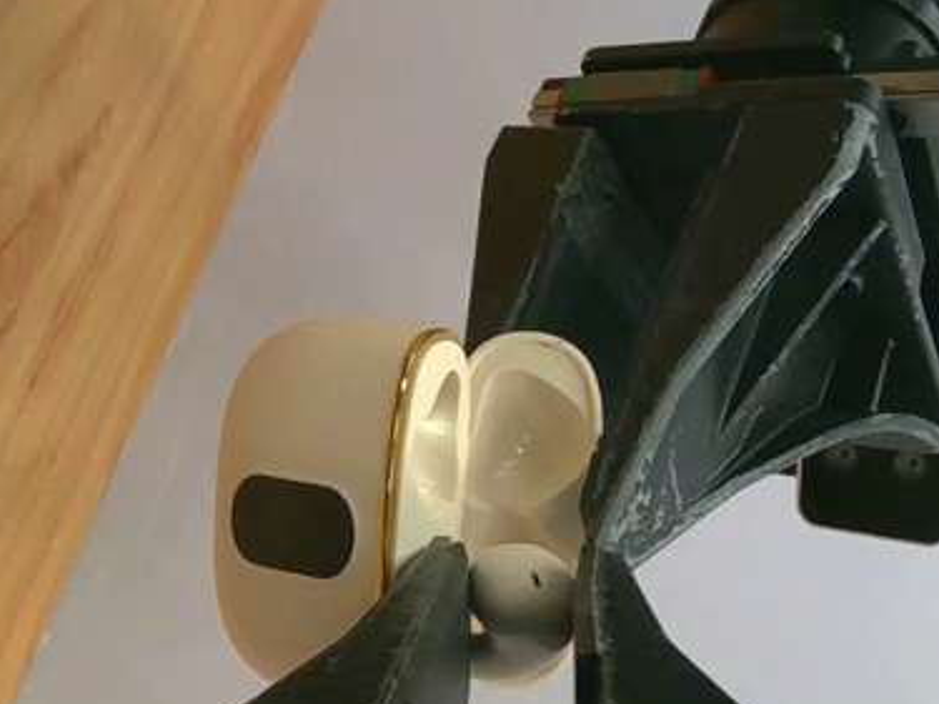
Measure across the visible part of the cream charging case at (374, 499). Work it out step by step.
Actual size ~ 5.0 cm
Opposite edges: (216, 499), (577, 499)
Size in pixels = 577 - 216 = 361 px
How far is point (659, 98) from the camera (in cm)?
18.8
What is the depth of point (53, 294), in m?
0.45
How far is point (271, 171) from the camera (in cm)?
59.7
